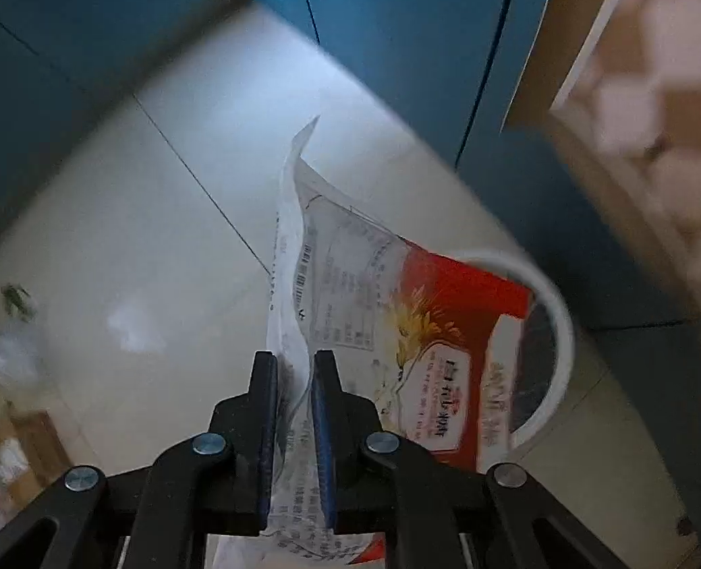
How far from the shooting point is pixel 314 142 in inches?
30.94

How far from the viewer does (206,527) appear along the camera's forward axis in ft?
0.207

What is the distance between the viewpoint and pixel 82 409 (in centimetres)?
75.5

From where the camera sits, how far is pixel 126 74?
776 millimetres

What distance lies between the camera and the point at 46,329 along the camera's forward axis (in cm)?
78.8

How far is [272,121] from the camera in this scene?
0.802 m

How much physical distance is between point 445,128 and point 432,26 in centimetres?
18.5

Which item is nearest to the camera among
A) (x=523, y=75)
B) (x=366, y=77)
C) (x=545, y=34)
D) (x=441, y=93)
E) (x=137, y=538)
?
(x=137, y=538)

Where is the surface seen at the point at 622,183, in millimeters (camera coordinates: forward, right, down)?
(256, 209, -69)

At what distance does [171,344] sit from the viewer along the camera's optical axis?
2.491 ft

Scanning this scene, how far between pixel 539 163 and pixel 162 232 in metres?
0.714

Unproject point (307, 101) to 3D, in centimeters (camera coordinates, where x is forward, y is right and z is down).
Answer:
(80.0, -8.3, -38.2)

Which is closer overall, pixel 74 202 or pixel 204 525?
pixel 204 525

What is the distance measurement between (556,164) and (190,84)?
32.41 inches

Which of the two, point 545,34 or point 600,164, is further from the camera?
point 600,164

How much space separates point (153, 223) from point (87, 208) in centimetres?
20.8

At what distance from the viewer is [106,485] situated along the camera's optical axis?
6.1cm

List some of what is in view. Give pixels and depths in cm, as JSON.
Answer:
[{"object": "round white bin", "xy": [561, 337], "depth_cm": 45.3}, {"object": "white tiled floor", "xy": [153, 229], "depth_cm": 79.4}]
